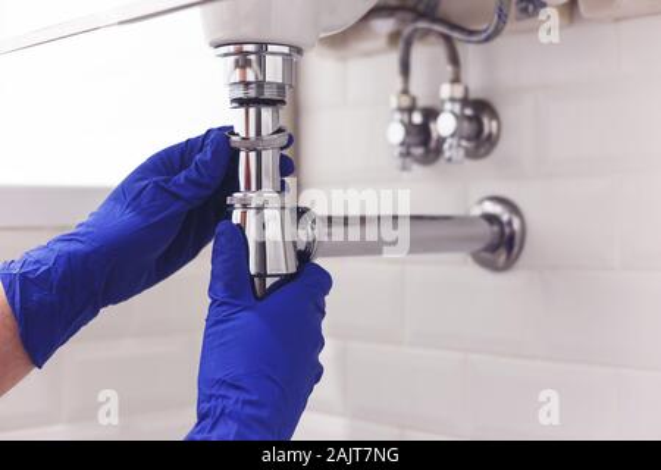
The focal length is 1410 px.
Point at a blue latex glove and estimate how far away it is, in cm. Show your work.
Position in the image: (257, 348)
Endpoints: (240, 229), (250, 438)
Size in the image = √((250 - 240)² + (438 - 229)²) = 209 px
Actual size ≈ 16.3 cm
Depth = focal length × actual size / size in the image = 1410 × 16.3 / 209 = 110.0 cm
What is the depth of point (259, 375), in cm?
108.4
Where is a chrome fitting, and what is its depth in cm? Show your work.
Position in the image: (263, 156)
Endpoints: (254, 44), (266, 291)
Size in the image = √((266 - 254)² + (291 - 44)²) = 247 px
Actual size ≈ 19.7 cm
Depth = focal length × actual size / size in the image = 1410 × 19.7 / 247 = 112.5 cm
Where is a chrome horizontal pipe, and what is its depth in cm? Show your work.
Position in the image: (422, 235)
Endpoints: (298, 235), (525, 232)
Size in the image = √((525 - 298)² + (235 - 232)²) = 227 px
Actual size ≈ 20.0 cm
Depth = focal length × actual size / size in the image = 1410 × 20.0 / 227 = 124.2 cm
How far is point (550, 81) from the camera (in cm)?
131.1
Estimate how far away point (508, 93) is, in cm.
134.2
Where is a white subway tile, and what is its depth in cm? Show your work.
Position in the image: (523, 406)
Endpoints: (469, 394), (616, 406)
Size in the image = √((616 - 469)² + (406 - 394)²) = 147 px
Actual size ≈ 13.9 cm
Depth = focal length × actual size / size in the image = 1410 × 13.9 / 147 = 133.3 cm
